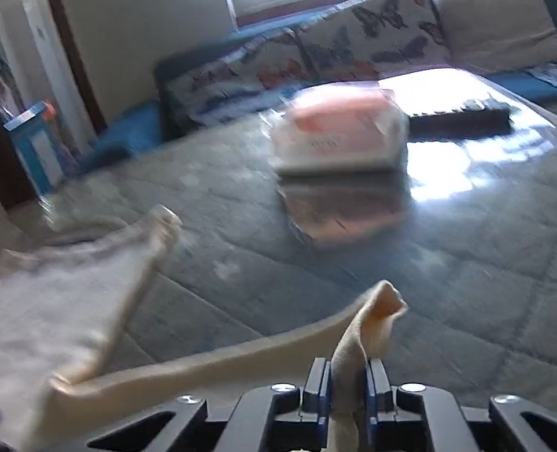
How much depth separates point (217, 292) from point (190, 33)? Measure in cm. 160.5
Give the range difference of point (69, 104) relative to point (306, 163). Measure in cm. 365.2
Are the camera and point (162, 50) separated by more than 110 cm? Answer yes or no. yes
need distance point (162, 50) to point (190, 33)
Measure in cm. 15.3
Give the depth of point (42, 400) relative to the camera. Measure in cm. 22.9
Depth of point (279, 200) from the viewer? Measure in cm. 38.2
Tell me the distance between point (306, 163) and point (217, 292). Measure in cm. 16.4
